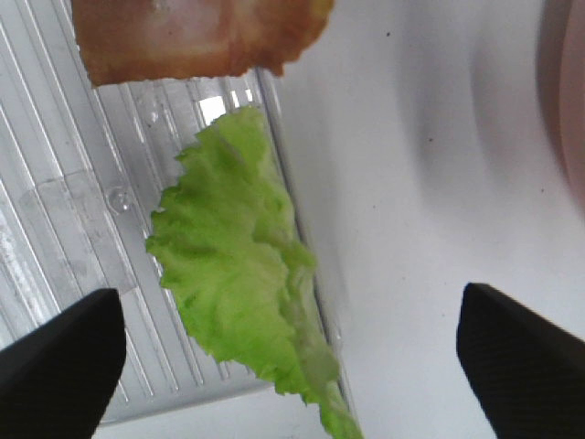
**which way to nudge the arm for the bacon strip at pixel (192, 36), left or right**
left

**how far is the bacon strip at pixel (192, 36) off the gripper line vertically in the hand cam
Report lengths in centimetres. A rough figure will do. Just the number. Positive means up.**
+7

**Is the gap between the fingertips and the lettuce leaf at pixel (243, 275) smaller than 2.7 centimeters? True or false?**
False

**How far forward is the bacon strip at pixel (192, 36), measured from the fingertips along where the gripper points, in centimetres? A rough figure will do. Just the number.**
5

